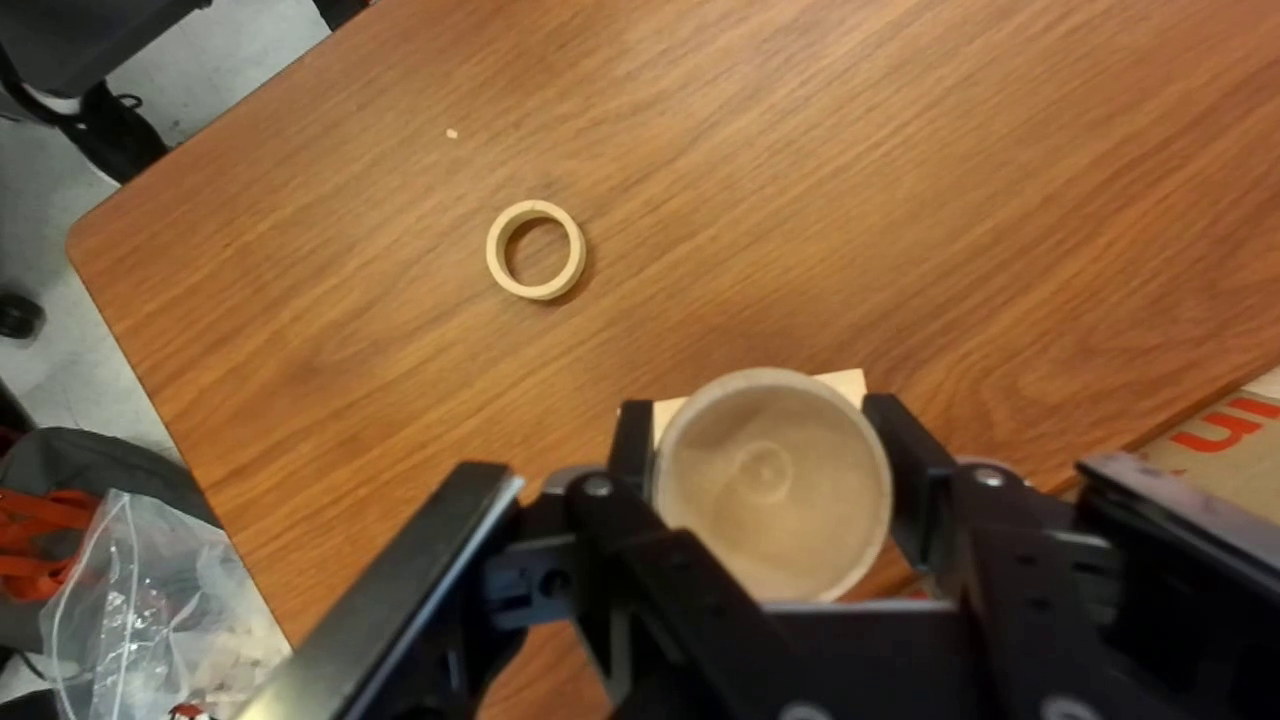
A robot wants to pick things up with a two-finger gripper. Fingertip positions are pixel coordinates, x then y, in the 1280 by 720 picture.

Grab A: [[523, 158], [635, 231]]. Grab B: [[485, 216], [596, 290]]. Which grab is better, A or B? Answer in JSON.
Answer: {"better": "B", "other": "misses"}

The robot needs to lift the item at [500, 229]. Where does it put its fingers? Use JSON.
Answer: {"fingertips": [[501, 313], [580, 193]]}

